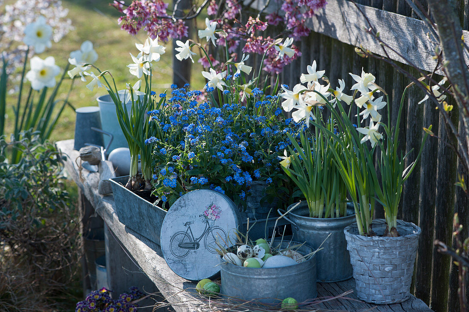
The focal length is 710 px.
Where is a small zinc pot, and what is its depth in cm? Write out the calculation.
Position in the image: (271, 279)
Edges: (221, 284), (314, 275)
Apparent size = sqrt((314 - 221)**2 + (284 - 275)**2) = 93 px
Actual size ~ 16.5 cm
Distance = focal length * actual size / apparent size = 710 * 16.5 / 93 = 126.0 cm
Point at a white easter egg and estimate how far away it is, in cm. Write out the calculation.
Position in the image: (278, 261)
Edges: (264, 262), (296, 261)
Apparent size = sqrt((296 - 264)**2 + (262 - 261)**2) = 32 px
Actual size ~ 5.7 cm
Distance = focal length * actual size / apparent size = 710 * 5.7 / 32 = 126.5 cm
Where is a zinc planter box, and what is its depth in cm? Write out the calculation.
Position in the image: (155, 215)
Edges: (116, 206), (290, 233)
Apparent size = sqrt((290 - 116)**2 + (233 - 206)**2) = 176 px
Actual size ~ 38.7 cm
Distance = focal length * actual size / apparent size = 710 * 38.7 / 176 = 156.1 cm
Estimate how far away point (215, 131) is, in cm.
145.5
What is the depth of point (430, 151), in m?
1.62
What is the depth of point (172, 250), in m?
1.39
